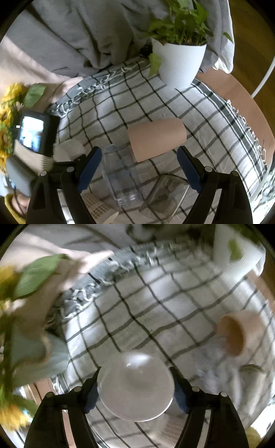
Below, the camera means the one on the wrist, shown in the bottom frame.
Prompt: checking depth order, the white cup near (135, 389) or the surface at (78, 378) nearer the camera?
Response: The white cup near (135, 389)

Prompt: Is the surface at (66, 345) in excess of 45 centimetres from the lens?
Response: No

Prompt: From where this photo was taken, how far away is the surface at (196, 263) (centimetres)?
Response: About 18.9 centimetres

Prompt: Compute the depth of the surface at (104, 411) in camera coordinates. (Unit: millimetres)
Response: About 181 millimetres

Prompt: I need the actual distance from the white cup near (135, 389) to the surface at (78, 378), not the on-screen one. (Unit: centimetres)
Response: About 18.2 centimetres

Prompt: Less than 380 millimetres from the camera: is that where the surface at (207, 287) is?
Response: Yes

